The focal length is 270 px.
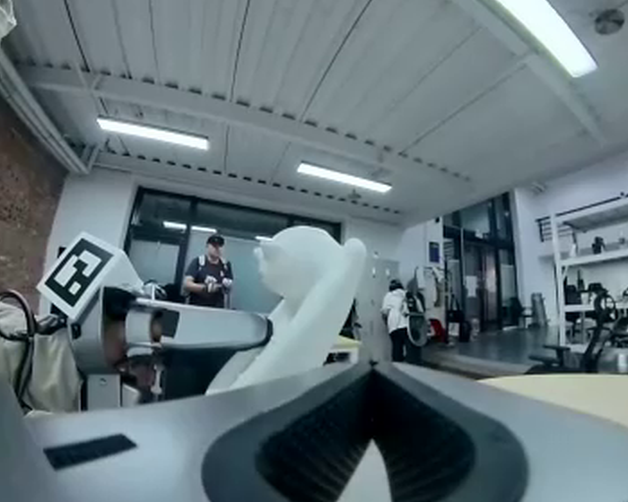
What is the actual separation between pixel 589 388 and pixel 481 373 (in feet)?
9.432

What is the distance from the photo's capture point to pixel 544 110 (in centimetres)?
178.9

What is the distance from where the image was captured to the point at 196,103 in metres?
2.441

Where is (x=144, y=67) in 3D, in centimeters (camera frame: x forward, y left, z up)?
(208.4, 164.4, 161.6)

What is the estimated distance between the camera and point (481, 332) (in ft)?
16.601

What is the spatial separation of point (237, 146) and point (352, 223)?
242.9 cm

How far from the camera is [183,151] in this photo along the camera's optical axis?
362.0cm

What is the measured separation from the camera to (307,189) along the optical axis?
14.860 ft

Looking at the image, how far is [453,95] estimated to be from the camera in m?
1.966

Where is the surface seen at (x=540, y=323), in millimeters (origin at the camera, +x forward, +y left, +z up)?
(5594, -5969, -2126)

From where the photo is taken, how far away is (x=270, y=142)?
3.228 m

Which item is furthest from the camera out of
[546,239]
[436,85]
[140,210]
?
[546,239]

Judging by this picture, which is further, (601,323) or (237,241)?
(237,241)

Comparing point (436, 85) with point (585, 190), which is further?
point (585, 190)

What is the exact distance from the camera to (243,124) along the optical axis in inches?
101.79

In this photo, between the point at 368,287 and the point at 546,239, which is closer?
the point at 368,287

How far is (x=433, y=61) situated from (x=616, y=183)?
21.322ft

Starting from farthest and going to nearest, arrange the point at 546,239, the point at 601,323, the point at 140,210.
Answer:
the point at 546,239, the point at 140,210, the point at 601,323

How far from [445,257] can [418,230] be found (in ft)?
2.649

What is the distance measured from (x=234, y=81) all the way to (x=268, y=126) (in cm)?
54.7

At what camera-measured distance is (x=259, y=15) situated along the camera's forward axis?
1533mm

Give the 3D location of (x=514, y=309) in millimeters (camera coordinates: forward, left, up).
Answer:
(5330, -4717, -1516)

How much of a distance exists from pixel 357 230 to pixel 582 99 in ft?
12.789
